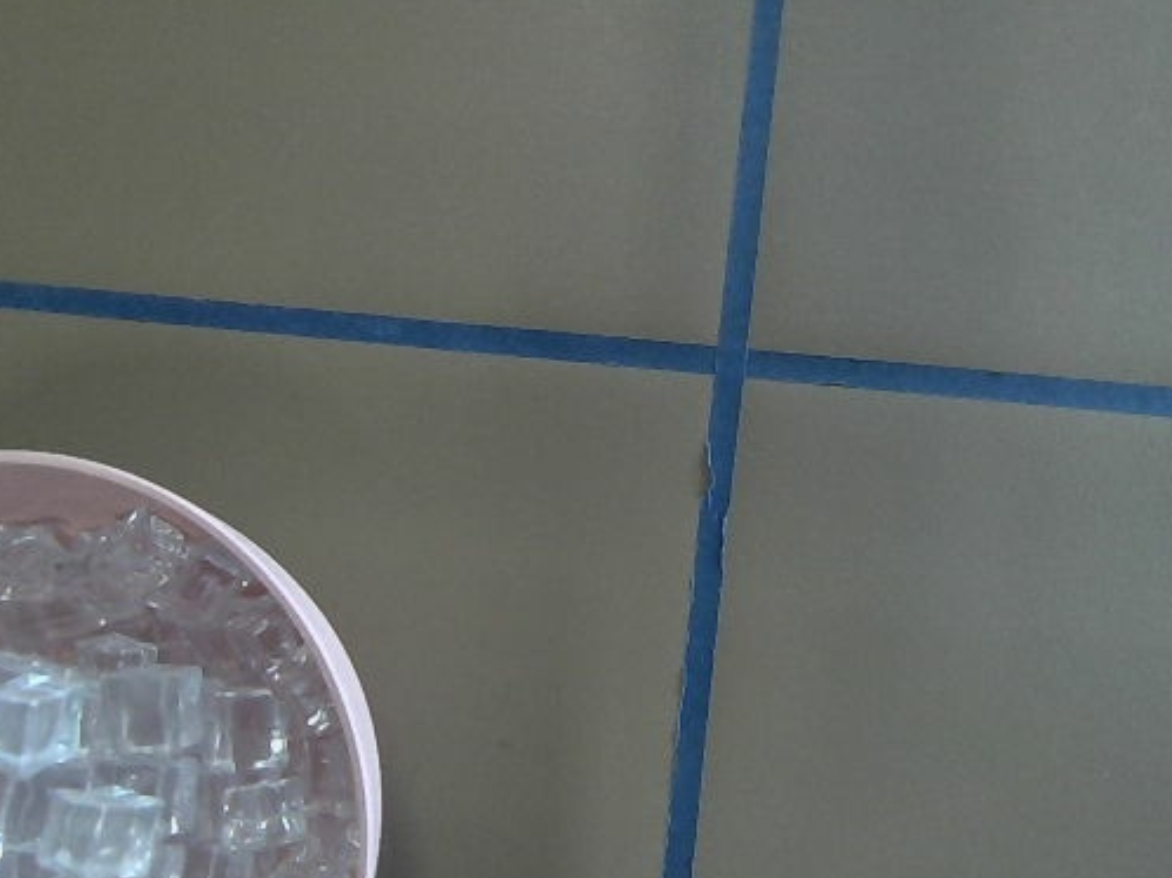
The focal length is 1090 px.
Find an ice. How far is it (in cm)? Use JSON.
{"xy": [100, 834], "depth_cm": 32.2}
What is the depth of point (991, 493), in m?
0.368
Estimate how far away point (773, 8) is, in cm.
38.2
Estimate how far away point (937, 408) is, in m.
0.371
